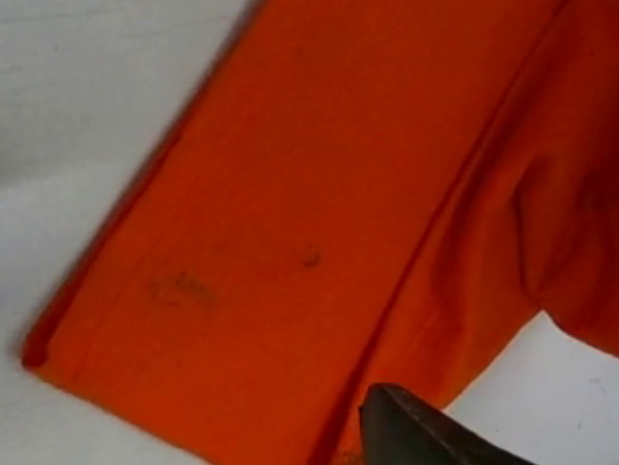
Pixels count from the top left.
Camera-to-surface at column 301, row 239 range?
a. 0.245 metres
b. 1.164 metres
c. 0.692 metres
d. 0.411 metres
a.
How far is it from the surface at column 603, row 134 over to the surface at column 568, row 1?
a. 0.024 metres
b. 0.103 metres
c. 0.050 metres
d. 0.012 metres
c.
Give the depth of the surface at column 315, row 159 relative to the camera.
a. 0.168 metres
b. 0.235 metres
b.
Checking: how far is the surface at column 301, row 239 from the surface at column 315, row 159? [metres]
0.025 metres
What's the distance from my viewpoint to the surface at column 603, row 134?
a. 0.519 metres
b. 0.313 metres
b.
Could you work out the distance between the surface at column 140, row 247 and the surface at column 461, row 445?
a. 0.073 metres
b. 0.170 metres
c. 0.111 metres
c.
Compute the depth of the surface at column 552, row 309 in camera coordinates.
a. 0.166 metres
b. 0.114 metres
c. 0.241 metres
d. 0.350 metres
d.
